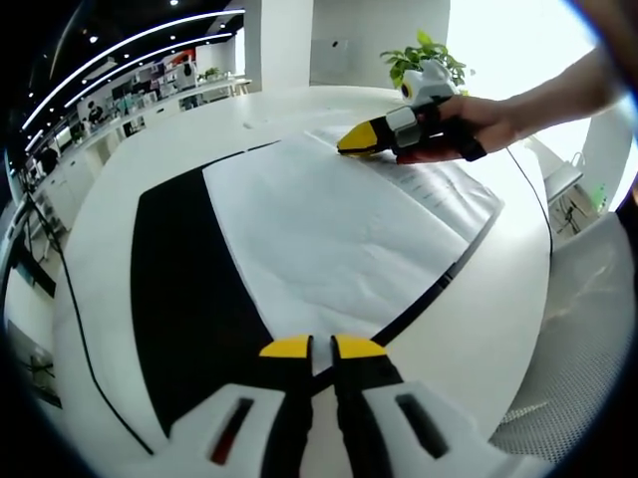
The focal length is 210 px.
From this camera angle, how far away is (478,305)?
0.138 metres

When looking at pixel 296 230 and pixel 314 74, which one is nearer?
pixel 296 230

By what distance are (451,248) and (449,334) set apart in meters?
0.082

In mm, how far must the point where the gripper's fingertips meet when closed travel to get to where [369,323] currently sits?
31

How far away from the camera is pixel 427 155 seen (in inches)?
8.93

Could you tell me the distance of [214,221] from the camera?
0.626 feet

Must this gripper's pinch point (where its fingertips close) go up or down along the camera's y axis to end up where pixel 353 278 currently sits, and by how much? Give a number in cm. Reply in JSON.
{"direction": "up", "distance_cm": 3.0}

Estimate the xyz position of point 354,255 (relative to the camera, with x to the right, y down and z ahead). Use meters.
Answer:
(0.026, 0.013, 0.165)

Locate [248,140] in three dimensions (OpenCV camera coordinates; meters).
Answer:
(-0.131, -0.176, 0.332)

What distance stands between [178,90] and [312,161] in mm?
4608

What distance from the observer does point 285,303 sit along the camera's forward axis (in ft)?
0.452

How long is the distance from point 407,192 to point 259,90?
2834 millimetres

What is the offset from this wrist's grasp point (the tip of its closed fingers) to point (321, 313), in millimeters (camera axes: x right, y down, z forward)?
(-4, -9, 18)

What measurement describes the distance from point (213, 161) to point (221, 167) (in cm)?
3.6

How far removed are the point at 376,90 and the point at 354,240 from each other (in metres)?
1.307

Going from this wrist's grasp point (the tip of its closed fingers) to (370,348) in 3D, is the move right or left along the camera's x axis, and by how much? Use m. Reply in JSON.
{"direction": "right", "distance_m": 0.020}

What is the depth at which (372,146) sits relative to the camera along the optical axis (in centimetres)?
23.3

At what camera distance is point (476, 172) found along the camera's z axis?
0.312 m

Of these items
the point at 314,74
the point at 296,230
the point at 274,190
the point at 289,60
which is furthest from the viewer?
the point at 314,74

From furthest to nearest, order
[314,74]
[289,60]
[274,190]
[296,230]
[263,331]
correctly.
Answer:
[314,74]
[289,60]
[274,190]
[296,230]
[263,331]

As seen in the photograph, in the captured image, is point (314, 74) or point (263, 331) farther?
point (314, 74)

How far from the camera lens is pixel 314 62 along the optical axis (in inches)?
101.81

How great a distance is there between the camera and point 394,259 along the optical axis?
163mm

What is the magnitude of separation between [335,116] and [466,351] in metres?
0.521

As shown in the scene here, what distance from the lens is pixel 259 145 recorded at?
1.030 ft

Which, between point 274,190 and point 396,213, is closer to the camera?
point 396,213

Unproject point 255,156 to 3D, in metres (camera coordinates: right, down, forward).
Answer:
(-0.096, -0.119, 0.278)
